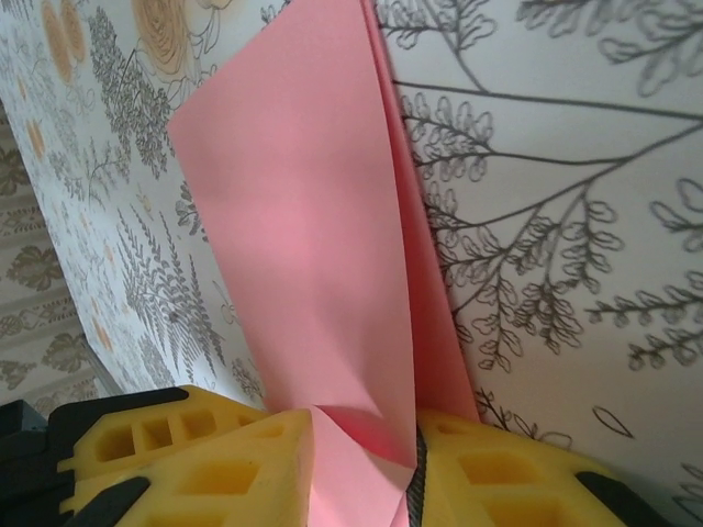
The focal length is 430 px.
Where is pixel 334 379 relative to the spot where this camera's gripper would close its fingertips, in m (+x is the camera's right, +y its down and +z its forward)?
(-0.006, -0.005, 0.018)

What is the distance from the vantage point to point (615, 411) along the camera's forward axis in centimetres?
6.2

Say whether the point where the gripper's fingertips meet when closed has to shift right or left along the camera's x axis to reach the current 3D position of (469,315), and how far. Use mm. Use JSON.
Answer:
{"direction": "right", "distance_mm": 19}

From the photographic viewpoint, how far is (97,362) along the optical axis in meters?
0.597

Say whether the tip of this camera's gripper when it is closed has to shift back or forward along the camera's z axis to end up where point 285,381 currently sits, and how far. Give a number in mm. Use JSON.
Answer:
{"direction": "forward", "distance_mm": 44}

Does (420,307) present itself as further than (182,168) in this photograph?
No

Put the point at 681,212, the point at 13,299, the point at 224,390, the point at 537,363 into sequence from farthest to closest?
the point at 13,299 > the point at 224,390 > the point at 537,363 > the point at 681,212

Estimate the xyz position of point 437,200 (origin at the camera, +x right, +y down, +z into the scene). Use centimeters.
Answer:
(1.4, -1.1, 7.4)

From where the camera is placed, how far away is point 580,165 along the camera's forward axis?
0.180 feet

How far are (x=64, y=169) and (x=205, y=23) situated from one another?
28.4cm

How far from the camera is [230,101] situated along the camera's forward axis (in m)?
0.112

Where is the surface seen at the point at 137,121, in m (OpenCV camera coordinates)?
(-0.087, -0.057, 0.171)

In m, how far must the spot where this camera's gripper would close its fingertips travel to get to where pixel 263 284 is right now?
0.054

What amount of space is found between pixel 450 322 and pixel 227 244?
8.6cm

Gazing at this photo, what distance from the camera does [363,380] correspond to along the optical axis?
101 millimetres

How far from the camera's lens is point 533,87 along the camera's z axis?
56 millimetres

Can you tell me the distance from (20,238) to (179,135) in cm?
60.8

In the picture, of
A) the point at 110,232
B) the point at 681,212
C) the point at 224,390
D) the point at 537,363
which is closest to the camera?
the point at 681,212

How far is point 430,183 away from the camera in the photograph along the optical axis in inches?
2.91

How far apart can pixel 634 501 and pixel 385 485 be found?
0.207 ft

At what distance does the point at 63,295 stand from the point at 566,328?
29.40 inches

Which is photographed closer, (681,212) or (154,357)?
(681,212)

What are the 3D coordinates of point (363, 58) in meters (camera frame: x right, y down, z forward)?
(0.001, -0.036, 0.075)

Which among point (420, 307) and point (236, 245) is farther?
point (236, 245)

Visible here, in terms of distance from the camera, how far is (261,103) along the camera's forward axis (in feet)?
0.334

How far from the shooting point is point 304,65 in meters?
0.087

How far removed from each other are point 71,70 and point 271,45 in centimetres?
19.1
